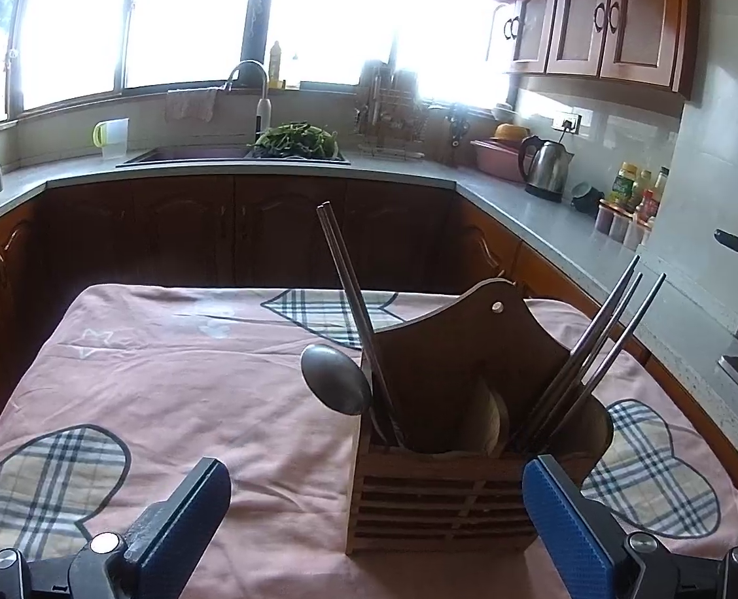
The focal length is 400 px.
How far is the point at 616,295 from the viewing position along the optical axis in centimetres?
22.5

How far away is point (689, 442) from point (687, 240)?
0.591 metres

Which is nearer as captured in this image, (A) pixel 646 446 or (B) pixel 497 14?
(A) pixel 646 446

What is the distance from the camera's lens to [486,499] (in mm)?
209

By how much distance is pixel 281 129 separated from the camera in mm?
1412

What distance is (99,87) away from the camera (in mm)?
1473

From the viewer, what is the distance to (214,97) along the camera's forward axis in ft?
4.859

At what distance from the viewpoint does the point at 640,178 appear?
1.050 m

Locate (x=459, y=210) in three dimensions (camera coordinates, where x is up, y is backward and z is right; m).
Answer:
(0.291, -1.258, 0.288)

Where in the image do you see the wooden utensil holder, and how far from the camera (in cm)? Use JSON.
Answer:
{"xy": [457, 476], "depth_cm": 19.7}

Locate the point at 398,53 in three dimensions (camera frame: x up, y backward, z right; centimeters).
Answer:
(120.4, -170.4, 13.6)

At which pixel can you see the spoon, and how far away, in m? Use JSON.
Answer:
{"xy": [336, 378], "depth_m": 0.159}

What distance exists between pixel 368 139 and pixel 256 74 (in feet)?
1.857

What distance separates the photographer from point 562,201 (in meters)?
1.397

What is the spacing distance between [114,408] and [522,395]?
34.8cm

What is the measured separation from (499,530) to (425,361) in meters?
0.129

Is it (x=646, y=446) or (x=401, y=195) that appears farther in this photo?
(x=401, y=195)

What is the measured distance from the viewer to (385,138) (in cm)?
155.6

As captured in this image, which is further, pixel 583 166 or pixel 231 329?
pixel 583 166

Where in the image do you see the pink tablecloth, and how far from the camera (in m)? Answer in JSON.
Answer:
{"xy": [163, 391], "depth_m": 0.350}
